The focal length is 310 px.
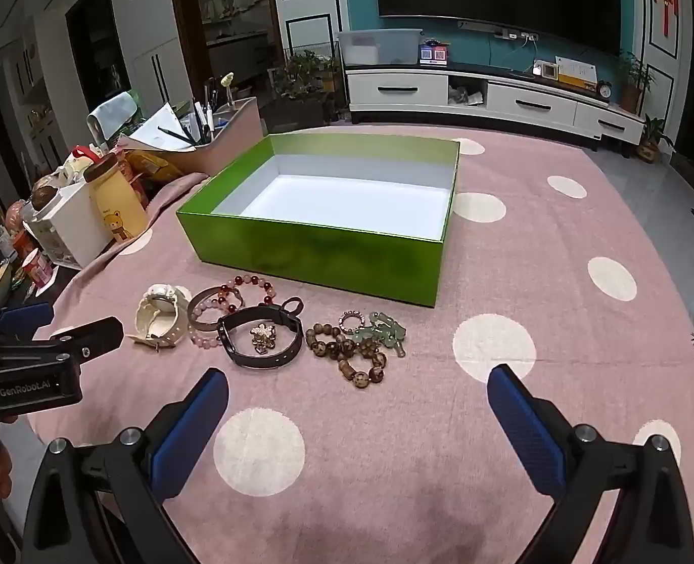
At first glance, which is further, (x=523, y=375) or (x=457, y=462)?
(x=523, y=375)

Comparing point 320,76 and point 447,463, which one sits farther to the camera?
point 320,76

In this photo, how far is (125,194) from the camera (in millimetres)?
380

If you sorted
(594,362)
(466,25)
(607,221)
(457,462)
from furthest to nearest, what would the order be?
(466,25)
(607,221)
(594,362)
(457,462)

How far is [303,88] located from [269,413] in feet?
6.76

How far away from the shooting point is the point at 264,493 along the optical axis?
17.2 centimetres

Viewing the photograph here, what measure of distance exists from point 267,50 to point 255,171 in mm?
3926

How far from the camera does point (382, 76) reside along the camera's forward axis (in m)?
1.53

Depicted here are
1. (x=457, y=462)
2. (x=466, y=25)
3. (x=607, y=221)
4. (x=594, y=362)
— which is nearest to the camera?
(x=457, y=462)

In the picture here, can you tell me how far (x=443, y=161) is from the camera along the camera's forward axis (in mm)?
361

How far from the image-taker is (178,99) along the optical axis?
2.15m

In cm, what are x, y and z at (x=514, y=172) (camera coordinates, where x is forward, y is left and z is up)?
(42.0, -26.3, 17.4)

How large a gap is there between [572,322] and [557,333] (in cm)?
2.4

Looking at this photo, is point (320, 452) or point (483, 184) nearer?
point (320, 452)

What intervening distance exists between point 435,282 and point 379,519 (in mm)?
181

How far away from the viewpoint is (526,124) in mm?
1519

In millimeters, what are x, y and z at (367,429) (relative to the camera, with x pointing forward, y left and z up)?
(200, -14, -103)

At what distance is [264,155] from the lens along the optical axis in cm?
41.9

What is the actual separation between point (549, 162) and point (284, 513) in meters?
0.61

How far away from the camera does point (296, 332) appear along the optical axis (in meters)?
0.25

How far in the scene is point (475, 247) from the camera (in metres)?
0.31

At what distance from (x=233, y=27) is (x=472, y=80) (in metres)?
3.38

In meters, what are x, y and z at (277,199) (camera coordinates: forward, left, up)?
(0.417, 0.097, 0.115)
